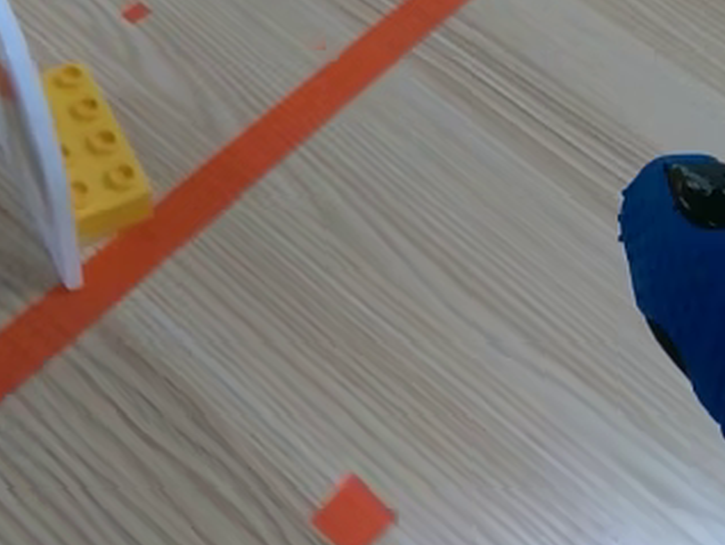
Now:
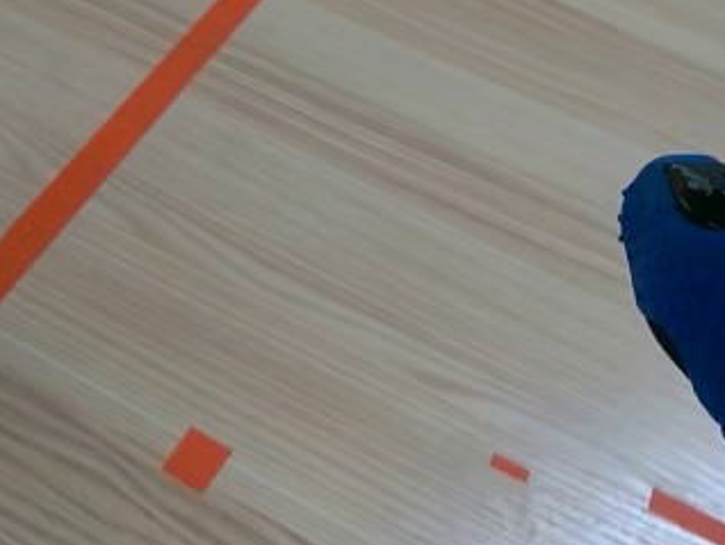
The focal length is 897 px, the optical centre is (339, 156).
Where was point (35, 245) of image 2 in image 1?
[204, 210]
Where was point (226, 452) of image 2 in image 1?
[390, 517]
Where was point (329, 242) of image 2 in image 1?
[546, 281]
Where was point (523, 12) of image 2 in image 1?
out of view
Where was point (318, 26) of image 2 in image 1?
[563, 16]
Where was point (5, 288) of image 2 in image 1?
[163, 255]
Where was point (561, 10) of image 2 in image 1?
out of view
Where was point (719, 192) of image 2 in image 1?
on the gripper
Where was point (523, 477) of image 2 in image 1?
out of view
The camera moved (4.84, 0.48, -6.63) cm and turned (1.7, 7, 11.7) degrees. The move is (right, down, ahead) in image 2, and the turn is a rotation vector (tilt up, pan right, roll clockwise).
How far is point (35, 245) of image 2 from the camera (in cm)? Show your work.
Match in image 1: (204, 210)
Lens distortion: small
Corrected for the turn = (204, 210) rotated by (-1.7, -7, -11.7) degrees = (107, 277)
Parallax in x = 107 - 35 = 72 px
Pixels from centre = 107 - 339 = -232 px
Depth = (focal length * move right - pixels from centre * move ahead) / parallax = (897 * 4.84 - (-232) * (-6.63)) / 72 = (4341.48 - 1538.16) / 72 = 2803.32 / 72 = 38.9 cm
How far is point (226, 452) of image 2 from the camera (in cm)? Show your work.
Match in image 1: (390, 517)
Lens distortion: small
Corrected for the turn = (390, 517) rotated by (-1.7, -7, -11.7) degrees = (357, 540)
Parallax in x = 357 - 226 = 131 px
Pixels from centre = 357 - 339 = 18 px
Depth = (focal length * move right - pixels from centre * move ahead) / parallax = (897 * 4.84 - 18 * (-6.63)) / 131 = (4341.48 - (-119.34)) / 131 = 4460.82 / 131 = 34.1 cm
